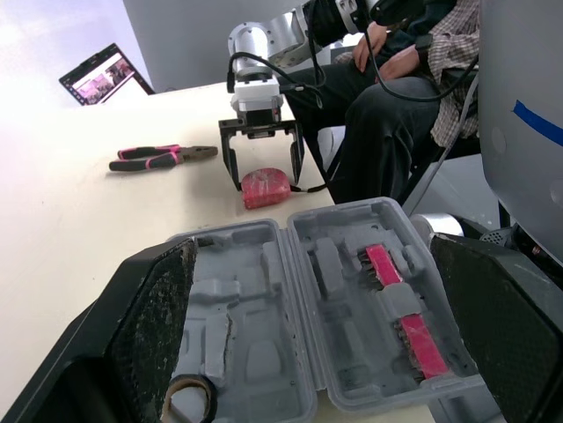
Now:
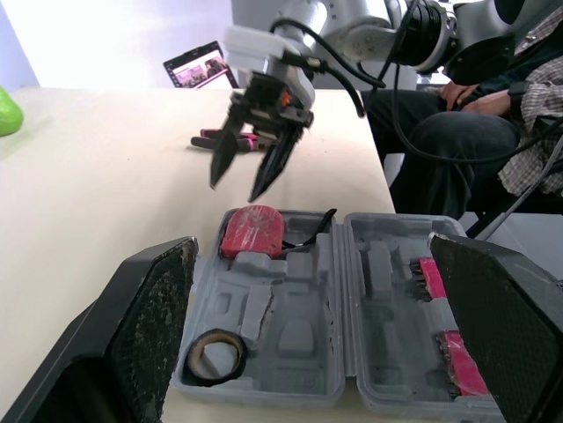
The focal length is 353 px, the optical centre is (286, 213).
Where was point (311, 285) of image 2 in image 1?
[267, 299]
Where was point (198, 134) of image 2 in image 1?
[116, 157]
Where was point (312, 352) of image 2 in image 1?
[281, 371]
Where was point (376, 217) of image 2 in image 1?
[318, 212]
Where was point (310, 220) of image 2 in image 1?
[254, 230]
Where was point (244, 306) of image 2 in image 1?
[203, 340]
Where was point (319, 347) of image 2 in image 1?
[287, 365]
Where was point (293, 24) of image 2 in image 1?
moved
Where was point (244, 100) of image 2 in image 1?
moved
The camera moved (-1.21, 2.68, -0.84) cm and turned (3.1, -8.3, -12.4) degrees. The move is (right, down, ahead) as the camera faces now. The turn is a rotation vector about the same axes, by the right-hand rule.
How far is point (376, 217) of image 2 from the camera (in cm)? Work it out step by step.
In image 1: (318, 212)
Lens distortion: small
With the camera's turn undone = (318, 212) rotated by (-3.1, 8.3, 12.4) degrees = (368, 244)
Parallax in y = 244 - 217 = 27 px
Pixels from centre = 244 - 213 = 31 px
Depth = (focal length × move down - pixels from centre × move ahead) / parallax = (353 × 2.68 - 31 × (-0.84)) / 27 = (946.04 - (-26.04)) / 27 = 972.08 / 27 = 36.0 cm
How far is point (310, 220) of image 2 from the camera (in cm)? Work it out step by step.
In image 1: (254, 230)
Lens distortion: small
With the camera's turn undone = (254, 230) rotated by (-3.1, 8.3, 12.4) degrees = (300, 247)
Parallax in y = 247 - 220 = 27 px
Pixels from centre = 247 - 213 = 34 px
Depth = (focal length × move down - pixels from centre × move ahead) / parallax = (353 × 2.68 - 34 × (-0.84)) / 27 = (946.04 - (-28.56)) / 27 = 974.6 / 27 = 36.1 cm
